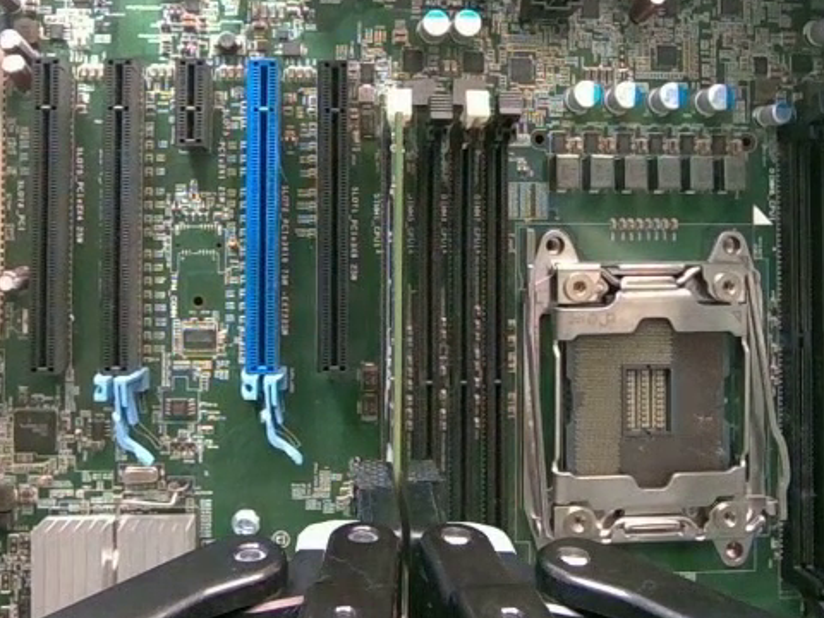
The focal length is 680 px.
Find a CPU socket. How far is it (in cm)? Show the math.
Position in the image: (651, 393)
Edge pixels: (654, 539), (657, 262)
Apparent size = sqrt((657 - 654)^2 + (539 - 262)^2) = 277 px
Real size ≈ 8.3 cm
Distance = focal length * real size / apparent size = 680 * 8.3 / 277 = 20.4 cm
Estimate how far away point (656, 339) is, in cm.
20.4
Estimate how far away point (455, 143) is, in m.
0.20
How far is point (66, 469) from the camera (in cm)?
19.7
